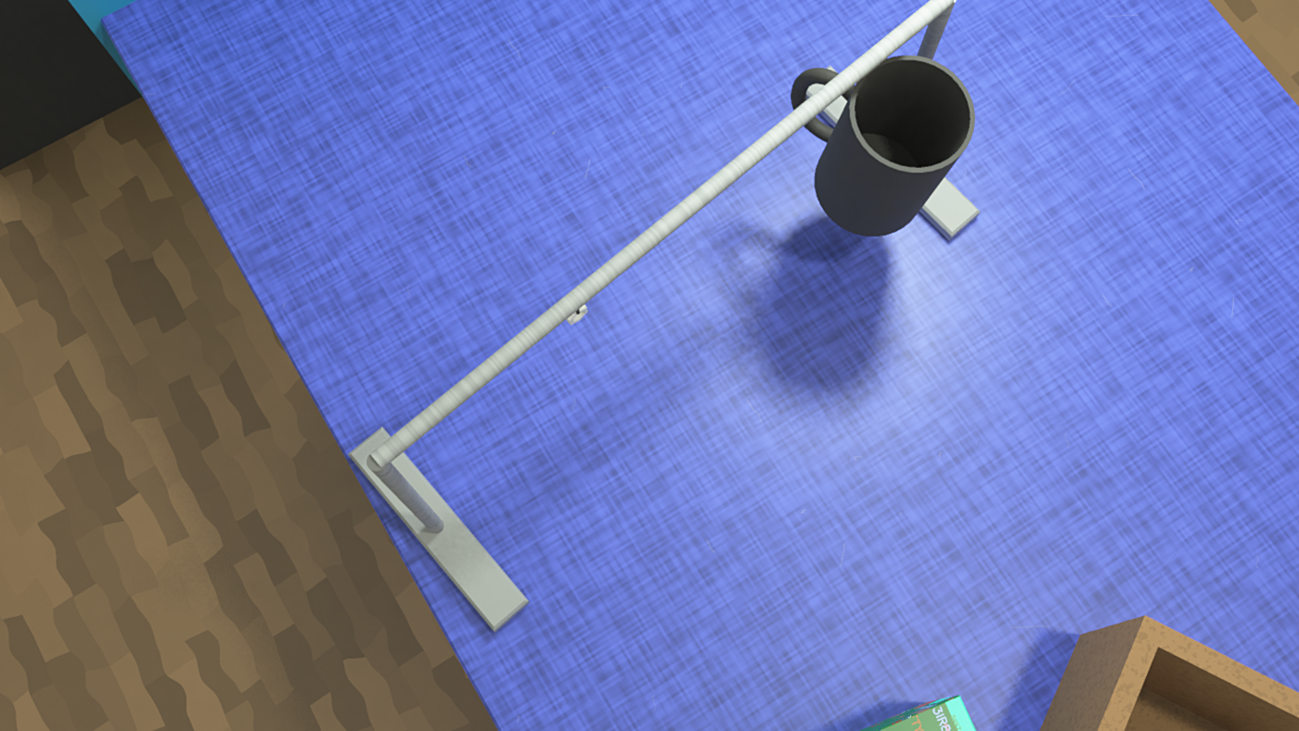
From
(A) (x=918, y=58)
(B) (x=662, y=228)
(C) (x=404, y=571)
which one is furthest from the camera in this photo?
(C) (x=404, y=571)

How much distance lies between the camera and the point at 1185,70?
0.992m

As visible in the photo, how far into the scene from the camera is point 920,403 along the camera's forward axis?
91.6 cm

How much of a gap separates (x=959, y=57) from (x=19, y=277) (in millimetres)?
1451

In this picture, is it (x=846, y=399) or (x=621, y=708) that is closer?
(x=621, y=708)

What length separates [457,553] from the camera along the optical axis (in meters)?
0.874

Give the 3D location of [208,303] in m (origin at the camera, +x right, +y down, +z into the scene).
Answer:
(-0.634, -0.089, 1.863)

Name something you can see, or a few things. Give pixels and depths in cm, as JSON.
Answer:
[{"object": "mug", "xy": [901, 129], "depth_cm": 86.2}]

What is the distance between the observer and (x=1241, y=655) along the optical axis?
0.865 m

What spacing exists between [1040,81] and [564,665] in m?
0.562

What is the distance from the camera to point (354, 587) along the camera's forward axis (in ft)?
5.722

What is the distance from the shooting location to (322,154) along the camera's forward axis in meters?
0.974

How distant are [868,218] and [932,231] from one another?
137mm

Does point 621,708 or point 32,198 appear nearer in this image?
point 621,708

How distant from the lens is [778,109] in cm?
98.4

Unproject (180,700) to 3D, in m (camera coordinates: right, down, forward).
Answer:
(-0.616, 0.440, 1.702)

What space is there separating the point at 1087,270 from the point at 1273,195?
15.5cm

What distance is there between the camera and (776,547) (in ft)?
2.909
